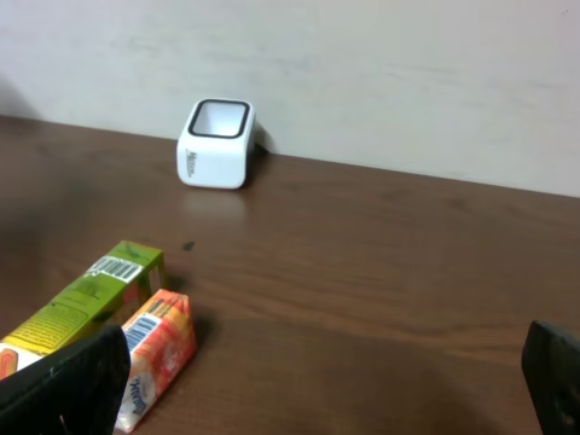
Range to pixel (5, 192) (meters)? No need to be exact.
Approximately 0.49 meters.
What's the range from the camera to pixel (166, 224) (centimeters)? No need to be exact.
44 centimeters or so.
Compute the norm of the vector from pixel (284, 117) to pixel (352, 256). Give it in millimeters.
~285 millimeters
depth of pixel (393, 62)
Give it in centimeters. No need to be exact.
Depth: 52 centimeters.
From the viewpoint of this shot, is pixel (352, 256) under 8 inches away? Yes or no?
No.
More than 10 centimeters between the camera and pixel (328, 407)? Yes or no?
Yes.
